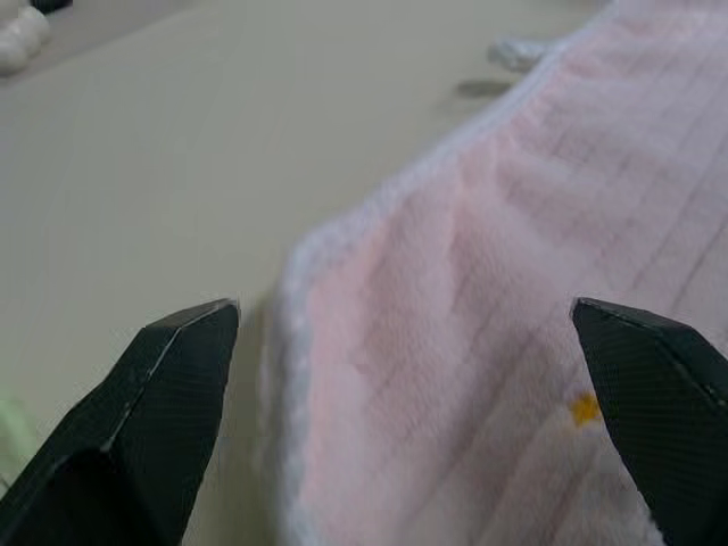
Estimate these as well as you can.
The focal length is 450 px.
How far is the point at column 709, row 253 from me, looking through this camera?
It's about 13.6 centimeters away.

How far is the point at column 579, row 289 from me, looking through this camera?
It's about 12.7 centimeters away.

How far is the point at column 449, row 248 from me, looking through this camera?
It's about 13.9 centimeters away.

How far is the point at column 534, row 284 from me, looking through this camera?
It's about 12.8 centimeters away.

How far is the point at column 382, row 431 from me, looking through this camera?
It's about 10.5 centimeters away.

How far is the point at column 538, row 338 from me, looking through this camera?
It's about 11.6 centimeters away.

